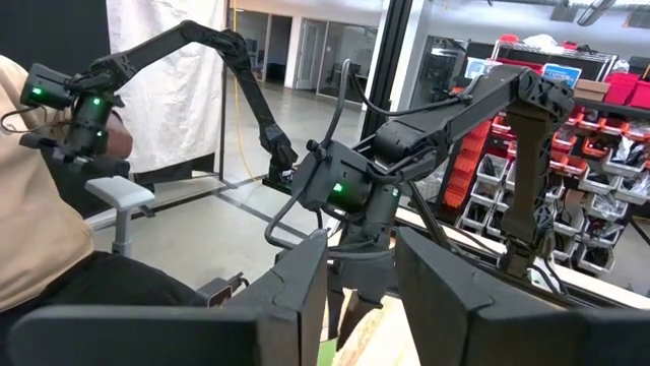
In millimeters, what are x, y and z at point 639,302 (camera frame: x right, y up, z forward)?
(660, -244, 676)

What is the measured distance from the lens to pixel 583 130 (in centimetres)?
210.6

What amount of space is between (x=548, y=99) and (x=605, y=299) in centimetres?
49.3

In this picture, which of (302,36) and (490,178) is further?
(302,36)

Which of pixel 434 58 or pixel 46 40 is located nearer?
pixel 46 40

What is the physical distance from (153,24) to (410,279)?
2722mm

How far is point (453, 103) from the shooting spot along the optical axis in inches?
16.68

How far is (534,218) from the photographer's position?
1.915 feet

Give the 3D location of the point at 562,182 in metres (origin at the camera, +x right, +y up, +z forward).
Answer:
(1.678, 0.024, 2.271)

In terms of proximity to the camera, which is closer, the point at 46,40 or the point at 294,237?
the point at 46,40

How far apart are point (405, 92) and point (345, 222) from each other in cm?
553.5

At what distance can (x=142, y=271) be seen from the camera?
836 millimetres

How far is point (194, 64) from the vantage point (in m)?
2.807

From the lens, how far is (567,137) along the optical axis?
218.0 cm

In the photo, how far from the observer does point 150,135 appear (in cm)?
266.7

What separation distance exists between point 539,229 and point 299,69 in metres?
5.963

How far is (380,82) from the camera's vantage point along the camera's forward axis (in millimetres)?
720
